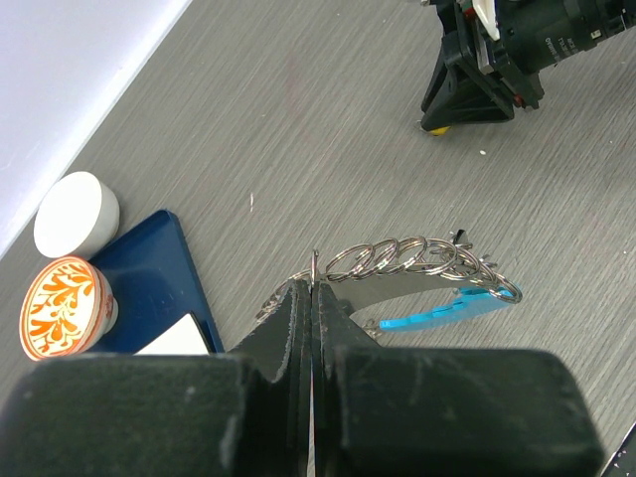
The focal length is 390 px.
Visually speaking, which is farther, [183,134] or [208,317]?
[183,134]

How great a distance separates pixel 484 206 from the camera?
13.18 inches

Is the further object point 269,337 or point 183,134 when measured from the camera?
point 183,134

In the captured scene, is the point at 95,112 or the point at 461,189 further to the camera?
the point at 95,112

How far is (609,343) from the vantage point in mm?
274

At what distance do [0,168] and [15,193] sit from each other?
43 millimetres

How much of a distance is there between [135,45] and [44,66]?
0.427ft

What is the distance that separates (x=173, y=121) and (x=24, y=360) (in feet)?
1.18

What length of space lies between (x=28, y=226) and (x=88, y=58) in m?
0.26

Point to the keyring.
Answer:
[417, 260]

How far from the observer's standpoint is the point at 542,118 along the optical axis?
0.34m

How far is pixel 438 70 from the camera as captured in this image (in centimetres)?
32.1

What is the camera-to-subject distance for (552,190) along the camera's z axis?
318 mm

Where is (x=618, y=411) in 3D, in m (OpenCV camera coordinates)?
(0.202, 0.116, 0.261)

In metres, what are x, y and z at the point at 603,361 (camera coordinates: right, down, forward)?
(0.201, 0.085, 0.272)

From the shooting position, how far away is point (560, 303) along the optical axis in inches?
11.49

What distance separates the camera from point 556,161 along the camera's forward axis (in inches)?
12.74

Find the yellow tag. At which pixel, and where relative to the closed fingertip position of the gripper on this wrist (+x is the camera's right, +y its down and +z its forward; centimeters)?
(436, 128), offset (11.0, -12.0, 20.4)

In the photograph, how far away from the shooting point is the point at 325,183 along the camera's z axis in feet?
1.32
